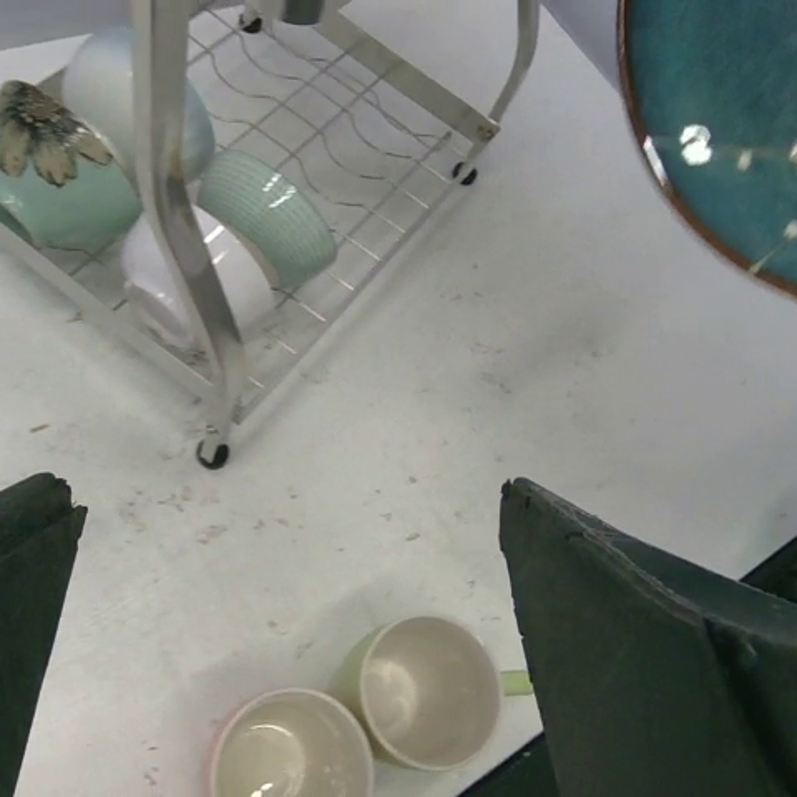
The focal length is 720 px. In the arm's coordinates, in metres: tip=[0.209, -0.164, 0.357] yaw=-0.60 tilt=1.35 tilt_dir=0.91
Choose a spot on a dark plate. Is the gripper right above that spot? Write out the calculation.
Dark plate: at (759, 78)
Where the gripper would land: (169, 668)
Offset right in the image ≈ 0.166 m
Offset up in the image ≈ 0.166 m
Image right, in the arm's axes = (cos(yaw), sin(yaw)) = (cos(-0.60), sin(-0.60)) = (0.825, -0.565)
Image up, in the arm's axes = (-sin(yaw), cos(yaw)) = (0.565, 0.825)
Move = offset right × image right + offset up × image up = 0.166 × (0.825, -0.565) + 0.166 × (0.565, 0.825) = (0.231, 0.043) m
Target = tip + move = (0.209, -0.164) + (0.231, 0.043) = (0.440, -0.121) m
Length of the move = √(0.231² + 0.043²) = 0.235 m
Lined up (within 0.02 m)? 0.235 ≥ 0.02, so no
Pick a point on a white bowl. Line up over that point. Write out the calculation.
White bowl: at (153, 294)
Where the gripper would land: (169, 668)
Offset right in the image ≈ -0.036 m
Offset up in the image ≈ 0.205 m
Image right, in the arm's axes = (cos(yaw), sin(yaw)) = (cos(-0.60), sin(-0.60)) = (0.825, -0.565)
Image up, in the arm's axes = (-sin(yaw), cos(yaw)) = (0.565, 0.825)
Move = offset right × image right + offset up × image up = -0.036 × (0.825, -0.565) + 0.205 × (0.565, 0.825) = (0.086, 0.189) m
Target = tip + move = (0.209, -0.164) + (0.086, 0.189) = (0.295, 0.025) m
Length of the move = √(0.086² + 0.189²) = 0.208 m
Already lined up (within 0.02 m)? 0.208 ≥ 0.02, so no
